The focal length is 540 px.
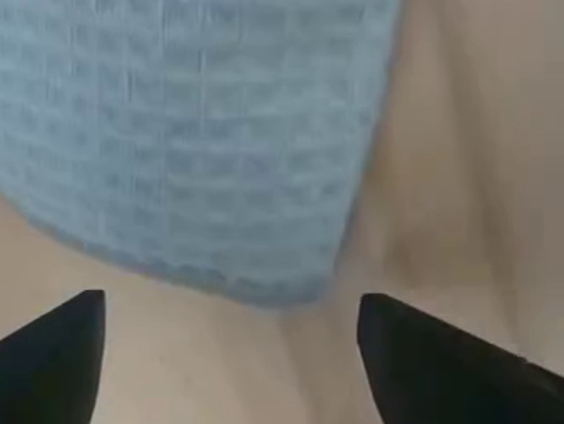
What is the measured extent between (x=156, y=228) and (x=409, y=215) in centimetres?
6.0

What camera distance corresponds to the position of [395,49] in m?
0.121

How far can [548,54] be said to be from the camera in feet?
0.375

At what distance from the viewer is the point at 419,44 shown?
0.119m

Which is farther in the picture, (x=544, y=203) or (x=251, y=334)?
(x=251, y=334)

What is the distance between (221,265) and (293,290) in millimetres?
19

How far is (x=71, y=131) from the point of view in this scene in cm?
12.8

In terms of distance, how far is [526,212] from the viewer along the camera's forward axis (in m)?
0.124

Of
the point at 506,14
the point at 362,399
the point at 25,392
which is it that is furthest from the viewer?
the point at 362,399

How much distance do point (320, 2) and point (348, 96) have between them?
0.066 feet

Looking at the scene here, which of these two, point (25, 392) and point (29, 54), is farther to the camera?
point (29, 54)

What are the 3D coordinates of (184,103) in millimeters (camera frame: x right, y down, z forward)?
(-22, -24, 119)

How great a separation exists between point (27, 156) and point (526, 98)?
117 mm

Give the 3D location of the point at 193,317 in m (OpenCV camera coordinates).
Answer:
(-0.026, 0.031, 0.155)

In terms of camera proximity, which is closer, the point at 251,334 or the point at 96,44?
the point at 96,44

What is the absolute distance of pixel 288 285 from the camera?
13.5 cm

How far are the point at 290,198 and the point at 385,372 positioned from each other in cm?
4.4

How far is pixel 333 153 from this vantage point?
0.404 ft

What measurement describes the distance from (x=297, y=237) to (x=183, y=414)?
3.03 inches

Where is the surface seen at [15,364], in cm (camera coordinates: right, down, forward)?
(-3.5, 2.0, 6.6)

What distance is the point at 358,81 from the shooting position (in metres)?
0.118

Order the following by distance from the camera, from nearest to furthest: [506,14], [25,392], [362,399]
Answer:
[25,392], [506,14], [362,399]

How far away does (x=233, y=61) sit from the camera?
115 mm
